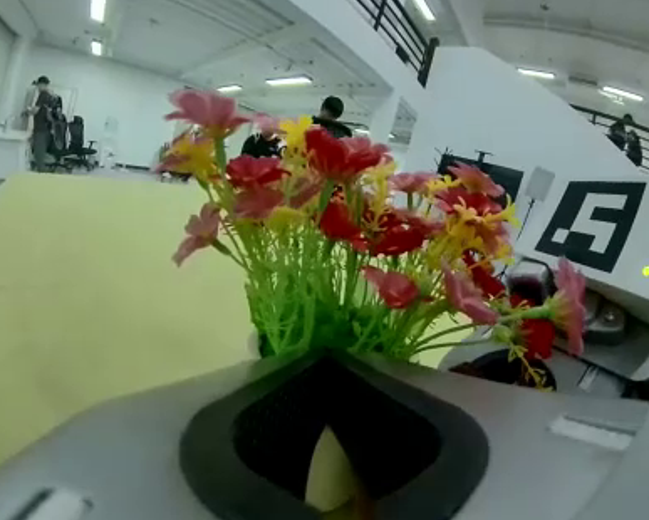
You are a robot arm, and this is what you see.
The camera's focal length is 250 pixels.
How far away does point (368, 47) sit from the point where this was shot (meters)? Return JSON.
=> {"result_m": 2.44}
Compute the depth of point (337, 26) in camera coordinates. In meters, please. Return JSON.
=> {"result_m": 2.03}
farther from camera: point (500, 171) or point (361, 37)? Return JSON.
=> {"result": "point (500, 171)"}
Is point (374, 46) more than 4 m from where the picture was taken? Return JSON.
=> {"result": false}
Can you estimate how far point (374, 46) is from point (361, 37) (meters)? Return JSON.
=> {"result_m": 0.28}
